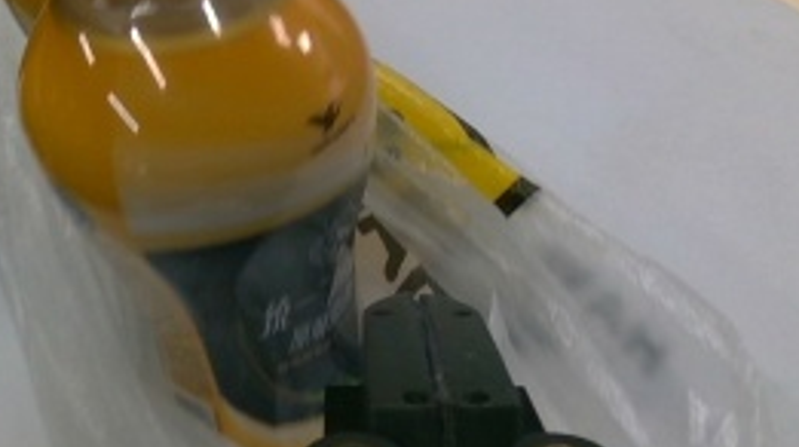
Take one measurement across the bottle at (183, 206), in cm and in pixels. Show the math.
Real size: about 4.8 cm
Endpoints: (78, 206), (359, 206)
Size in pixels = 359 - 78 = 281 px
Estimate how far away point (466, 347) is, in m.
0.09
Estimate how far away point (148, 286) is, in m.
0.12
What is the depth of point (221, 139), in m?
0.10
